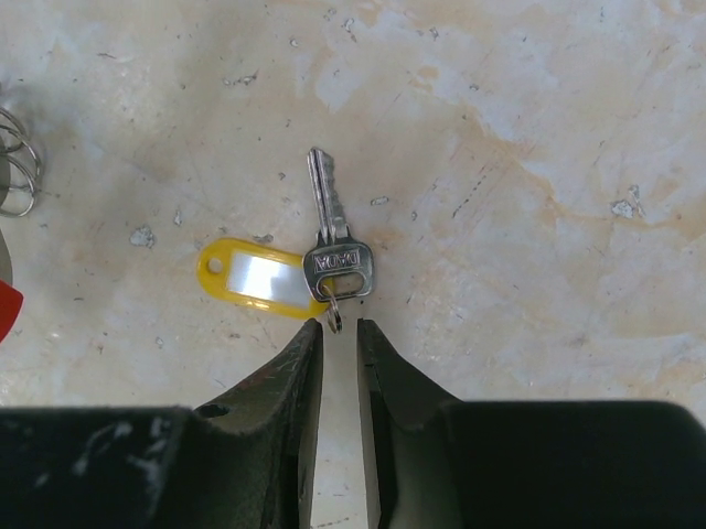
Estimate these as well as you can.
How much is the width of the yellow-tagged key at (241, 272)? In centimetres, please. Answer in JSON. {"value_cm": 2.2}
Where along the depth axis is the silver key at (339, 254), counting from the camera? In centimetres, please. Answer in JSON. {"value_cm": 15.2}
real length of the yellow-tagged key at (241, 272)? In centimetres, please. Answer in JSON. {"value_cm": 4.0}
